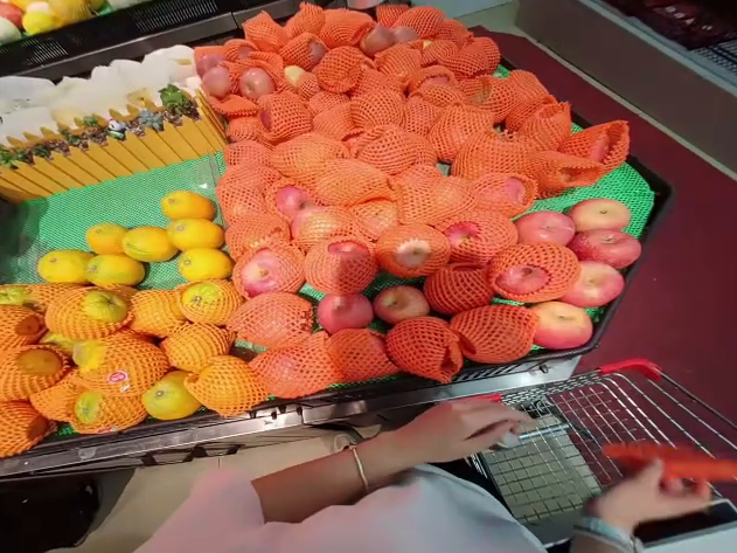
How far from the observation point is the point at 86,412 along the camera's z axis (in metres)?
0.441

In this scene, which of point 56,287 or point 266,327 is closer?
point 266,327

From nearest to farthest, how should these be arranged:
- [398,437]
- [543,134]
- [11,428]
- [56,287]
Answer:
[398,437]
[11,428]
[56,287]
[543,134]

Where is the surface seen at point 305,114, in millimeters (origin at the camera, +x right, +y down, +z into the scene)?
(-117, -388, 674)

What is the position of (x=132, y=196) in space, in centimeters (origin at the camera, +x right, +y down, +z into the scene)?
(-49.0, -22.0, 72.3)

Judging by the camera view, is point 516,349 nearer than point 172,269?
Yes

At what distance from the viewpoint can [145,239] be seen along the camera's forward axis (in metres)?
0.557

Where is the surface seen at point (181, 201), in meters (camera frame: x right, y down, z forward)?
(-0.308, -0.162, 0.581)

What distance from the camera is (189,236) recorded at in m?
0.565

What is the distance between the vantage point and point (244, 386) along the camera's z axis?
0.452 m

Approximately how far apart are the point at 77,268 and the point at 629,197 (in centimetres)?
92.4

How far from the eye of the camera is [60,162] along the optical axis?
2.161ft

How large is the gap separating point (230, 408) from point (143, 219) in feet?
1.799

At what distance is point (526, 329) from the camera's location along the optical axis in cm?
46.2

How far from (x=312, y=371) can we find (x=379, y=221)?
0.304 m

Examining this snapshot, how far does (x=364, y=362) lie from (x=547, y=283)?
0.251 metres

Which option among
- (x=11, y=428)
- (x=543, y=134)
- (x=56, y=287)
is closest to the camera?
(x=11, y=428)

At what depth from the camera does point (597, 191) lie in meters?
0.679

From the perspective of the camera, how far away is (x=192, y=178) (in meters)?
0.729

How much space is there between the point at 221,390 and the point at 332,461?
0.590 feet

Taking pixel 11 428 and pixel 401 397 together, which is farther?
pixel 401 397

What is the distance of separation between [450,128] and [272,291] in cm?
47.3

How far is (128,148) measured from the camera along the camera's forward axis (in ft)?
2.176
